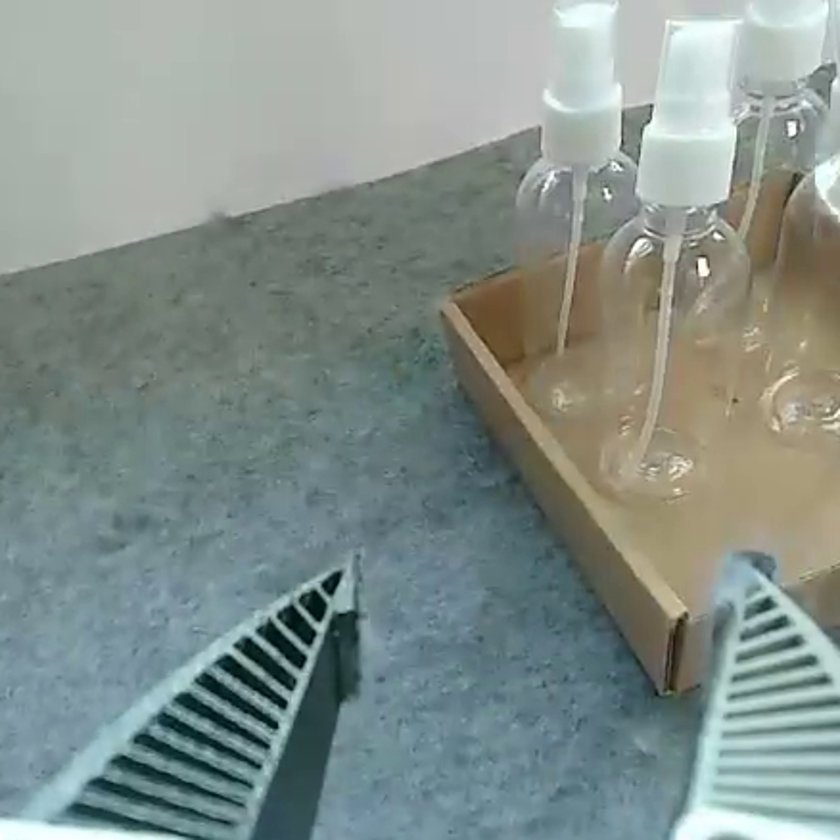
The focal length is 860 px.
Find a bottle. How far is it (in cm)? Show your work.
Position in the image: (677, 273)
Opposite edges: (603, 258), (748, 259)
Size in the image = √((748 − 603)² + (259 − 258)²) = 145 px
Real size ≈ 3.8 cm
Depth = focal length × real size / size in the image = 860 × 3.8 / 145 = 22.5 cm
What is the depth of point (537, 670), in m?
0.257
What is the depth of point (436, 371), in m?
0.351
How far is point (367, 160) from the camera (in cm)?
44.9
